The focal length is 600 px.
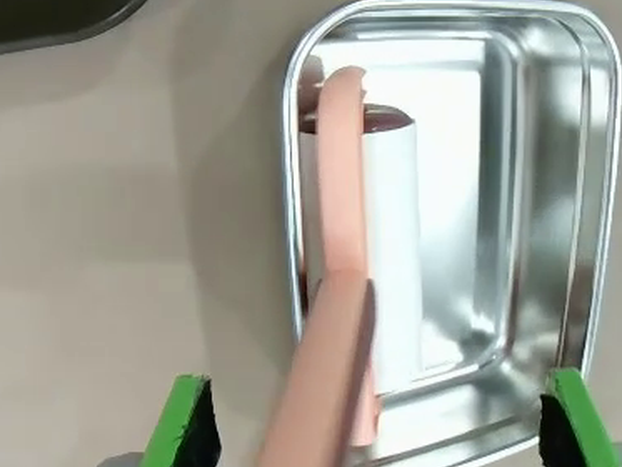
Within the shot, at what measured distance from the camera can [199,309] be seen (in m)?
0.240

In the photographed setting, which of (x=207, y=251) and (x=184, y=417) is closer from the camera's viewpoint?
(x=184, y=417)

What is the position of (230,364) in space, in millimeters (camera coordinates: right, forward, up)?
(-34, 252, -55)

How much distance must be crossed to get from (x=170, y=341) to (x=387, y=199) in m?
0.109

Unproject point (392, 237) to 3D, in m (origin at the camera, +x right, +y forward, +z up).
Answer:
(0.027, 0.200, -0.001)

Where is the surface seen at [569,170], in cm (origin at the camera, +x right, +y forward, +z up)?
(10.4, 22.9, 2.5)

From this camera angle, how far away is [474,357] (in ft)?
0.935

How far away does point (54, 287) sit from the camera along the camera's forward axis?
0.220m

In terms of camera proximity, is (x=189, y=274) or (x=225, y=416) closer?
(x=189, y=274)

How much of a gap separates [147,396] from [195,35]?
147mm

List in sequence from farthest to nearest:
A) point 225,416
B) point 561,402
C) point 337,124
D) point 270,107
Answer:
1. point 225,416
2. point 270,107
3. point 337,124
4. point 561,402

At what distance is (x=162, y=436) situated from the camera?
11.9cm

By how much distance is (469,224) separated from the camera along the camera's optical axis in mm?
264

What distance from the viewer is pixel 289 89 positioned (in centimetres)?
16.5

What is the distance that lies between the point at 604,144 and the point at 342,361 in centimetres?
14.0

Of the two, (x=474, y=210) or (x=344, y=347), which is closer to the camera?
(x=344, y=347)

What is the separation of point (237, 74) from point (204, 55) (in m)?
0.014

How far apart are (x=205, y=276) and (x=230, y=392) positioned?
56 millimetres

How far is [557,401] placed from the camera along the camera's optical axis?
124mm

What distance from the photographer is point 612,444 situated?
0.103 metres

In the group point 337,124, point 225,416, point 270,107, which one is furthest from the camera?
point 225,416

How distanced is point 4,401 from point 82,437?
0.038m

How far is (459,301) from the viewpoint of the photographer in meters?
0.276
